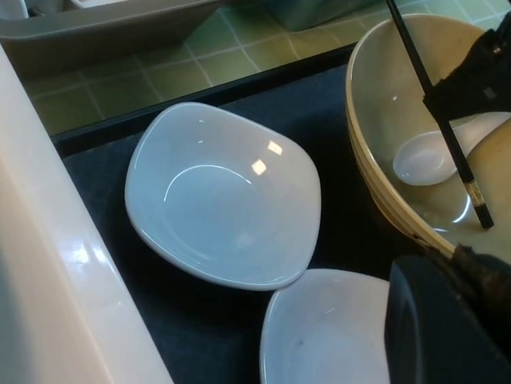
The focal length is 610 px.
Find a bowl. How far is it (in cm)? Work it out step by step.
Position in the image: (222, 185)
Edges: (131, 160), (317, 237)
Size in the image = sqrt((317 - 131)^2 + (237 - 160)^2) = 201 px
Real size ≈ 12.9 cm
Distance = focal length * real size / size in the image = 610 * 12.9 / 201 = 39.1 cm
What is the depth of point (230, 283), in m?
0.37
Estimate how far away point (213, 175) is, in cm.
42.8
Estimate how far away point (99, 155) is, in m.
0.41
